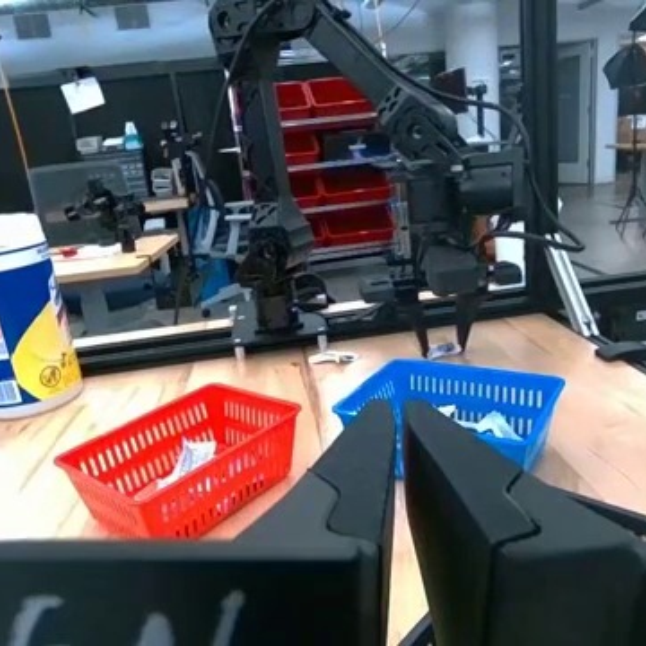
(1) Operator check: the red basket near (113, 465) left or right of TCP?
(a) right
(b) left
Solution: (b) left
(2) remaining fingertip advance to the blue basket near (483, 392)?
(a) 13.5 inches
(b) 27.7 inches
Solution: (a) 13.5 inches
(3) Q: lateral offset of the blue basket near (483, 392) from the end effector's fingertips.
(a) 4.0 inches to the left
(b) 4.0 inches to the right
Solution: (b) 4.0 inches to the right
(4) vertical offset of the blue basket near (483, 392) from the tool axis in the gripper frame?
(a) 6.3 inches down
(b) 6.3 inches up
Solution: (a) 6.3 inches down
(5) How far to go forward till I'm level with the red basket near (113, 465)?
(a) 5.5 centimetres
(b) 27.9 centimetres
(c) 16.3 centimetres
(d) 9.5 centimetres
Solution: (b) 27.9 centimetres
